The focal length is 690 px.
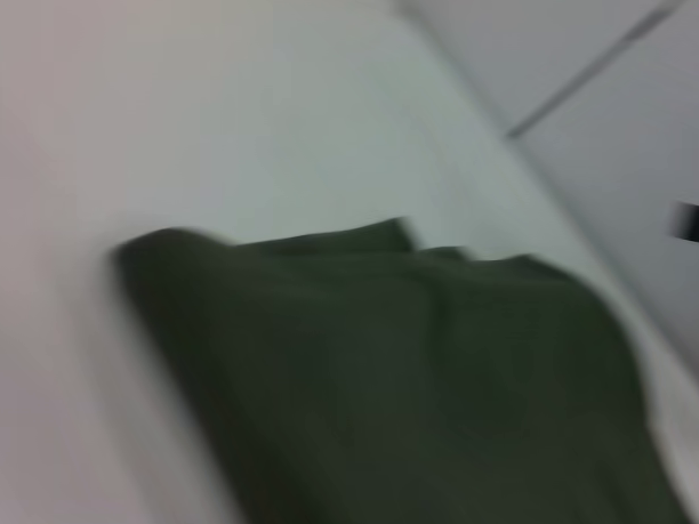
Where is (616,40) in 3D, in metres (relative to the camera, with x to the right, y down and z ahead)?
(0.243, -0.203, 0.648)

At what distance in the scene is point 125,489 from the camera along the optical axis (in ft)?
0.651

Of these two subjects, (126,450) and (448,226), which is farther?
(448,226)

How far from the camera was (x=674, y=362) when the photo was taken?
2.090ft

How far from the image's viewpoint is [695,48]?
2.027ft

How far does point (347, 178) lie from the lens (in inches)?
15.97

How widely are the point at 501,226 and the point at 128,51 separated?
31.3cm

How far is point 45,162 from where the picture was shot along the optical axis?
24.9 cm

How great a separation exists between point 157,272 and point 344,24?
360mm

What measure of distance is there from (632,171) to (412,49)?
0.237 metres

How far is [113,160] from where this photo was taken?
0.275 meters

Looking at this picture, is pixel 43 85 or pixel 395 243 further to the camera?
pixel 395 243

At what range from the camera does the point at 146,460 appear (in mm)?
208

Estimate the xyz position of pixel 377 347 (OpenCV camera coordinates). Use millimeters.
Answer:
(13, 40, 320)

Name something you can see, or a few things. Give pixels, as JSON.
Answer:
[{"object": "shirt", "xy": [416, 377]}]

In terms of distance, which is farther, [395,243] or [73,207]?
[395,243]

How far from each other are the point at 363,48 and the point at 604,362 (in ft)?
0.985

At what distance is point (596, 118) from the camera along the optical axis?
2.203 ft
